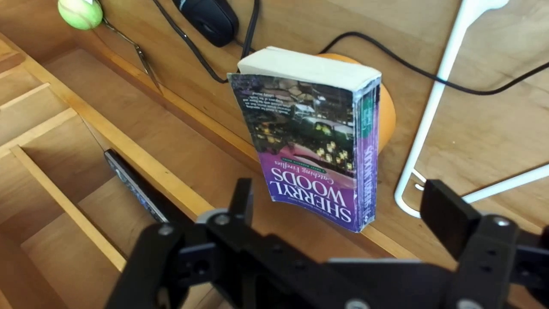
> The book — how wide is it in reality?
11.3 cm
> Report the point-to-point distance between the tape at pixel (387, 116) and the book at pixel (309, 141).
7.8 cm
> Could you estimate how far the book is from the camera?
25.6 cm
